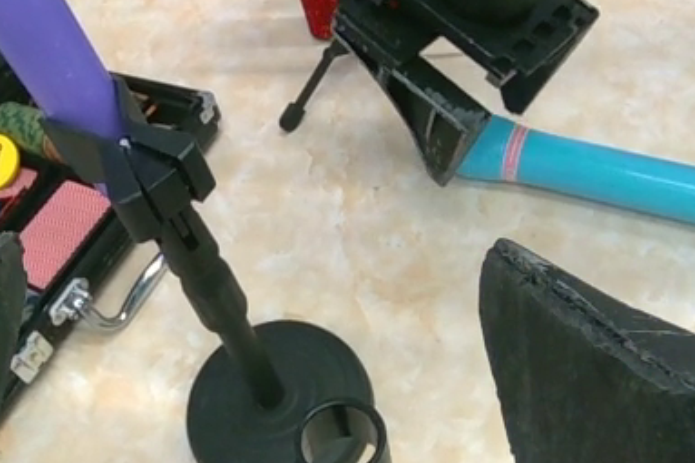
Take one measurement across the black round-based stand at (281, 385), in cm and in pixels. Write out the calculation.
Real size: about 10.7 cm
Opposite edges: (195, 458), (339, 338)
Apparent size = sqrt((339 - 195)^2 + (458 - 338)^2) = 187 px
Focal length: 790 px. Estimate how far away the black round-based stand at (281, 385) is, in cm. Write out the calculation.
Depth = focal length * real size / apparent size = 790 * 10.7 / 187 = 45.2 cm
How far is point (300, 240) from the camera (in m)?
0.54
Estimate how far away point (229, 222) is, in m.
0.57
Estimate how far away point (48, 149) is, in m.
0.64
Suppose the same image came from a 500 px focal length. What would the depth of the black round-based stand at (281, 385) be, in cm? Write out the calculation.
Depth = focal length * real size / apparent size = 500 * 10.7 / 187 = 28.6 cm
